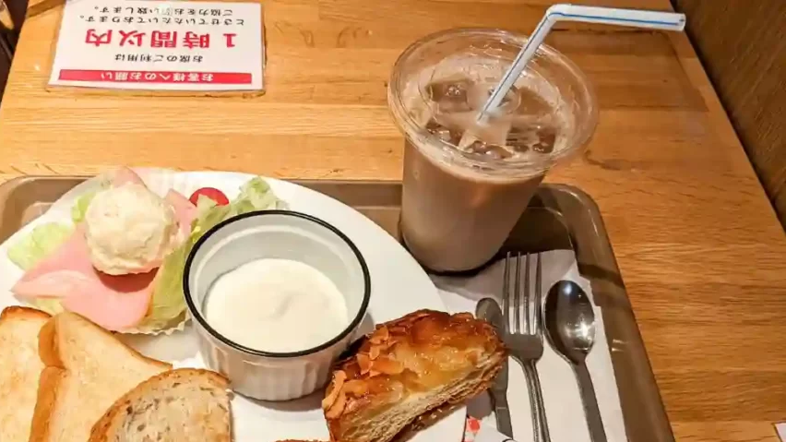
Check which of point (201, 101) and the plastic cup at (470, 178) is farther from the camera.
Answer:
point (201, 101)
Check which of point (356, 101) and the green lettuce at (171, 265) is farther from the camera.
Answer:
point (356, 101)
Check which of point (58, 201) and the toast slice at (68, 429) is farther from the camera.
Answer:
point (58, 201)
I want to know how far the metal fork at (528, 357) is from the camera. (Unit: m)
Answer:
0.51
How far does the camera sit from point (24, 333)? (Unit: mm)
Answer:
494
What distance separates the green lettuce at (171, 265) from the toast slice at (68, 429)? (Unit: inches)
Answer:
4
